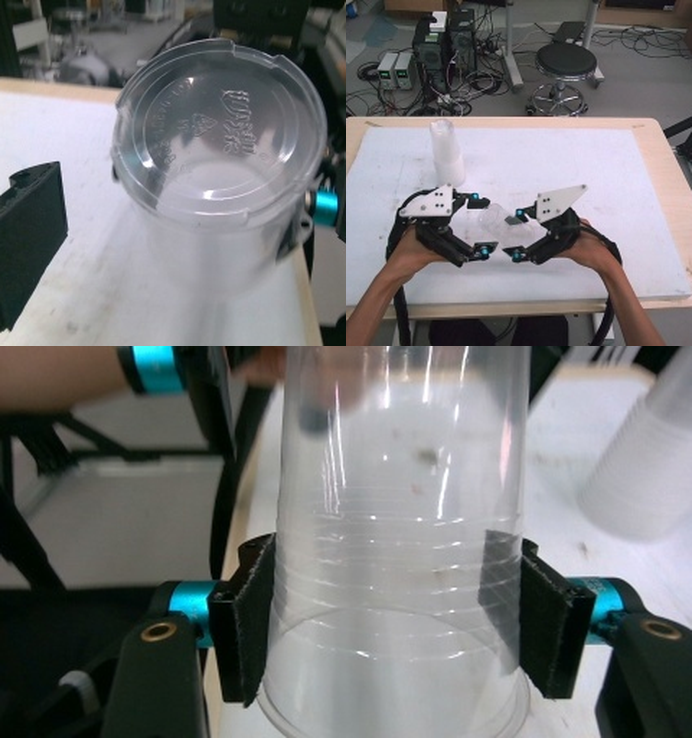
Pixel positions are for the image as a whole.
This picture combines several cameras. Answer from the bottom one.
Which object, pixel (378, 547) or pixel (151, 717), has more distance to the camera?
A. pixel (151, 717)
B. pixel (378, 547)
B.
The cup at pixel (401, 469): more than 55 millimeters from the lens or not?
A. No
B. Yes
B.
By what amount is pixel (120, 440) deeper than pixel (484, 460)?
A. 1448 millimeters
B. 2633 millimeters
A.
